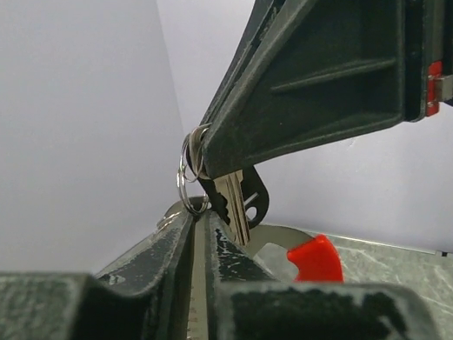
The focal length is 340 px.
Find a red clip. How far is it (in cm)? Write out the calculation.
Location: (316, 258)
Edges: (298, 269), (338, 256)
Apparent size = √((338 - 298)² + (269 - 256)²) = 42 px
Physical size ≈ 2.0 cm
Distance = focal length × physical size / apparent size = 340 × 2.0 / 42 = 16.2 cm
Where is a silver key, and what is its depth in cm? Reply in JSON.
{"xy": [227, 184], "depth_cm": 12.8}
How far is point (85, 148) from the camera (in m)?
0.731
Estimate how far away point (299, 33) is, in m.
0.114
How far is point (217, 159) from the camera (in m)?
0.117
